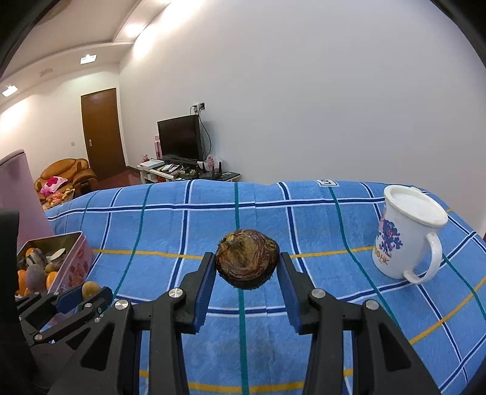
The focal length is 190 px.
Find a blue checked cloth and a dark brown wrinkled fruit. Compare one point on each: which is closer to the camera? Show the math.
Blue checked cloth: pixel (172, 220), depth ≈ 27.5 cm
Dark brown wrinkled fruit: pixel (247, 255), depth ≈ 10.9 cm
Depths: 10.9 < 27.5
Closer to the camera: dark brown wrinkled fruit
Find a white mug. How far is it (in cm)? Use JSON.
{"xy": [392, 247], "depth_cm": 17.1}
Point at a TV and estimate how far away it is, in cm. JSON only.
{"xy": [179, 135], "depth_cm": 173.7}
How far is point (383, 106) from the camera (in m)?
0.713
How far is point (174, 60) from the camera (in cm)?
155.0
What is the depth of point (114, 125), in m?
3.165
